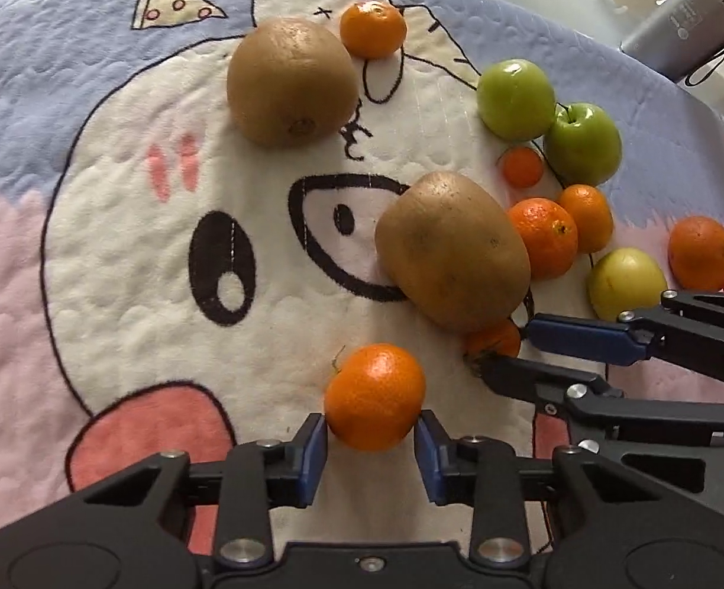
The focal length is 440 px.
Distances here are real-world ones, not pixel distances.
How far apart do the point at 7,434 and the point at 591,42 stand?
467 mm

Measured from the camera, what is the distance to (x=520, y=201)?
0.208 meters

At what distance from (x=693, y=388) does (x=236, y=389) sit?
0.291 metres

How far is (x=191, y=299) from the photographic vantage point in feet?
0.537

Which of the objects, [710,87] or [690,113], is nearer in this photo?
[690,113]

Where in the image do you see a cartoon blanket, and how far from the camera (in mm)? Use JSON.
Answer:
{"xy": [74, 257], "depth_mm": 152}

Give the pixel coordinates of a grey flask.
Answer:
(695, 15)

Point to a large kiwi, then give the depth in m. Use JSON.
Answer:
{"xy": [452, 251], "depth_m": 0.160}

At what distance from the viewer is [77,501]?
65 mm

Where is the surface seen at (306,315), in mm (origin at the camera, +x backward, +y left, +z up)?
(-176, 22, -8)

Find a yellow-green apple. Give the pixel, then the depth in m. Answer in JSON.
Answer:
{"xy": [627, 284], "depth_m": 0.198}

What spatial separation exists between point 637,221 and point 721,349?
0.164 m

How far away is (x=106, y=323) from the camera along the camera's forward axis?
150 millimetres

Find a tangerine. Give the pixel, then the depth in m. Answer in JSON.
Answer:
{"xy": [375, 396], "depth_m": 0.136}

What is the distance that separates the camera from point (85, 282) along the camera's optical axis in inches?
5.95

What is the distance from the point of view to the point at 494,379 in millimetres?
168

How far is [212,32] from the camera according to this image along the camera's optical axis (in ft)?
0.657

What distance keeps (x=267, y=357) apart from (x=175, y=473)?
0.275ft

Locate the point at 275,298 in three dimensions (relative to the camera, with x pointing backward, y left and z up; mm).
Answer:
(-174, 35, -1)

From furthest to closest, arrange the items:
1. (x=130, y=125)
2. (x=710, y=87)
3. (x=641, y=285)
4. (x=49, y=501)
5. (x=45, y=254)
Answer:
(x=710, y=87) → (x=641, y=285) → (x=130, y=125) → (x=45, y=254) → (x=49, y=501)

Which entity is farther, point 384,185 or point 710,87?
point 710,87

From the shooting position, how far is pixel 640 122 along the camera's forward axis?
0.298 metres
